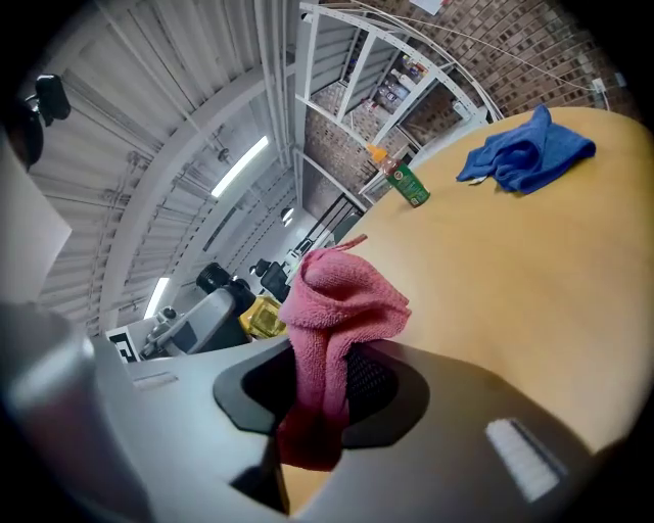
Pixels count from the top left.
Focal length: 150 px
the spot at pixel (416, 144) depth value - 4.7 ft
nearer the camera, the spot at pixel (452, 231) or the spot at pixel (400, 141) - The spot at pixel (452, 231)
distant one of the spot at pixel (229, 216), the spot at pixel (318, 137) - The spot at pixel (229, 216)
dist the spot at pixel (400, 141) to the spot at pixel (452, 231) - 7.2 ft
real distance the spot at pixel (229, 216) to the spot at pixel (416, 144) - 13.0 ft
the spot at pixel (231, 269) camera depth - 15.6 ft
